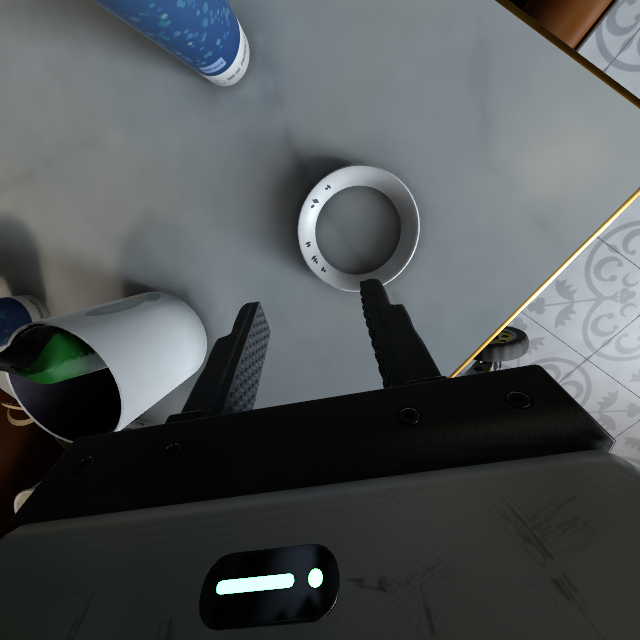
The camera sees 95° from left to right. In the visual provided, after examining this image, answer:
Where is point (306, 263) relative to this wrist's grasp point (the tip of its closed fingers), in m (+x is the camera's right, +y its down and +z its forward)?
(-0.012, -0.059, 0.184)

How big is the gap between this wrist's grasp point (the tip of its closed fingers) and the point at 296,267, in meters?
0.214

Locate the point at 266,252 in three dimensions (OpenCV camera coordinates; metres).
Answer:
(-0.066, -0.083, 0.358)

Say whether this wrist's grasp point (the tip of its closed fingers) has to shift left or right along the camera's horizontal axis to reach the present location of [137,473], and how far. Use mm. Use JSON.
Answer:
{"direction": "left", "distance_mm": 34}

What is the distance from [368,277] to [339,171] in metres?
0.116

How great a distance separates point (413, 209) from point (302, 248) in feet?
0.408

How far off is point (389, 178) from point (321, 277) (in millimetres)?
124

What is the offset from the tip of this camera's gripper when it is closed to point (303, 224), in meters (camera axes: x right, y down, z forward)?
(-0.015, -0.100, 0.173)

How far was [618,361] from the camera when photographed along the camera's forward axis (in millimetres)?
1010

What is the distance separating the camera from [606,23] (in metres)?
0.780

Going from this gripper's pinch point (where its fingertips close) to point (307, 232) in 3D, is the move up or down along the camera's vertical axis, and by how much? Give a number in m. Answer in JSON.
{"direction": "up", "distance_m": 0.093}

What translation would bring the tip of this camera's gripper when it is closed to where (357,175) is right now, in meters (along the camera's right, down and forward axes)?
(0.043, -0.144, 0.152)

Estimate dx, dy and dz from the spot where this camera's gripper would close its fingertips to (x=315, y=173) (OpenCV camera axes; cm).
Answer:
(-0.1, -15.6, 17.0)

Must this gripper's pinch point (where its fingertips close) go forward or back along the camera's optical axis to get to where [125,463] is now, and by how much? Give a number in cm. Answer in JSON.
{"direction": "back", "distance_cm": 9.0}

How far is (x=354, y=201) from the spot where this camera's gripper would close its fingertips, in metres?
0.216

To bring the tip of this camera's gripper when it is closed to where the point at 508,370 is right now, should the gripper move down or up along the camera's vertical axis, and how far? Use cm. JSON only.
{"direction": "down", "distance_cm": 1.7}

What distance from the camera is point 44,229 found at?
406 mm

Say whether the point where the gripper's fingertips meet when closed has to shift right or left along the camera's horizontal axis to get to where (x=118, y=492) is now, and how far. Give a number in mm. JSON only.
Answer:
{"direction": "left", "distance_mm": 36}

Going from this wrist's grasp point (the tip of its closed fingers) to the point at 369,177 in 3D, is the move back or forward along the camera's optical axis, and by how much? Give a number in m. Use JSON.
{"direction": "forward", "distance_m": 0.151}

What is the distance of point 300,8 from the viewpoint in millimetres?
283
